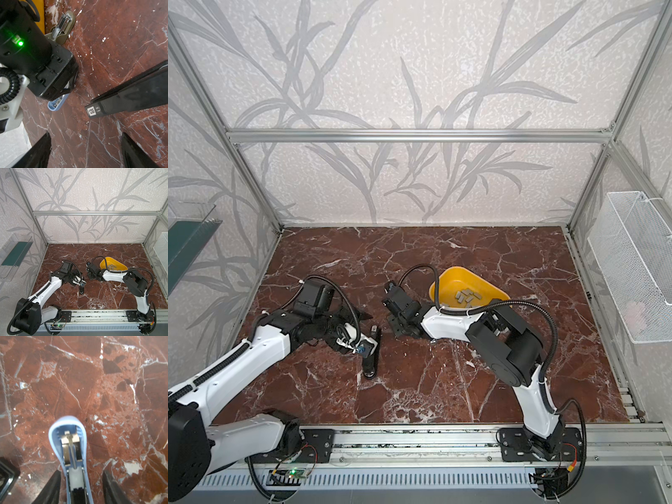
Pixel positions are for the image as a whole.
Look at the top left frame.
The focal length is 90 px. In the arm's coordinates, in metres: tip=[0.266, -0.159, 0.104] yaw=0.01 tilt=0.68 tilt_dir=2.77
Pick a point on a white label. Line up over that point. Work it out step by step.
White label: pixel (92, 111)
Spot straight below the gripper: (107, 114)
Gap right in the image ≈ -0.029 m
Gap up in the image ≈ -0.008 m, after correcting for the viewing angle (in raw pixels, the point is above the landing spot)
Image right, in the arm's axes = (cos(yaw), sin(yaw)) = (cos(0.01), sin(0.01)) = (1.000, 0.010)
Image up, in the arm's axes = (-sin(yaw), cos(yaw)) = (-0.010, 1.000)
Move = gap right · image right + gap up · image up = -0.029 · (1.000, 0.010) + (-0.008) · (-0.010, 1.000) = (-0.029, -0.008) m
New position = tip + move = (0.266, -0.159) + (-0.029, -0.008) = (0.237, -0.167) m
Distance to move = √((-0.029)² + (-0.008)²) = 0.030 m
Lined up already (within 0.02 m)? 0.030 ≥ 0.02, so no
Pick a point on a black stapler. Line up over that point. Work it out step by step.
Black stapler: pixel (148, 90)
Spot straight below the gripper: (107, 114)
Gap right in the image ≈ 0.044 m
Gap up in the image ≈ 0.046 m
Image right, in the arm's axes = (cos(yaw), sin(yaw)) = (cos(0.01), sin(0.01)) = (1.000, 0.010)
Image up, in the arm's axes = (-sin(yaw), cos(yaw)) = (-0.010, 1.000)
Move = gap right · image right + gap up · image up = 0.044 · (1.000, 0.010) + 0.046 · (-0.010, 1.000) = (0.044, 0.046) m
New position = tip + move = (0.266, -0.159) + (0.044, 0.046) = (0.310, -0.113) m
Distance to move = √(0.044² + 0.046²) = 0.064 m
Lined up already (within 0.02 m)? 0.064 ≥ 0.02, so no
